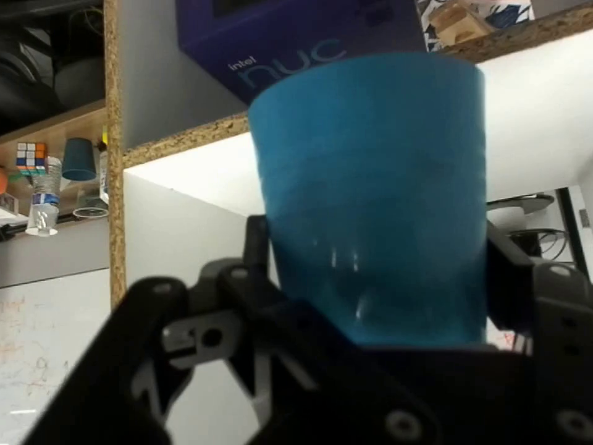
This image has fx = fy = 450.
measured distance the blue cup at (369, 191) to the point at (220, 283): 48 millimetres
sensor-to-point at (339, 169) distance: 129 millimetres
